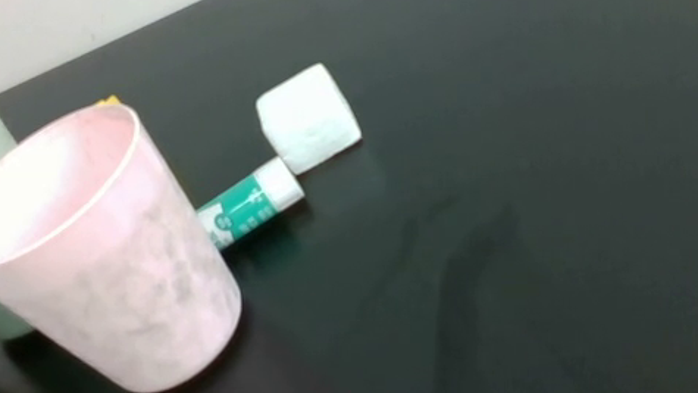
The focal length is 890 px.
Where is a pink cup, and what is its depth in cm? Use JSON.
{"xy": [105, 256], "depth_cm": 24.8}
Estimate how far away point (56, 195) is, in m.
0.302
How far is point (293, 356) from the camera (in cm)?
27.5
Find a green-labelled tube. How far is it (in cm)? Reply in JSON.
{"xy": [247, 205], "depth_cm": 32.5}
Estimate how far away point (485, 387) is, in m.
0.234
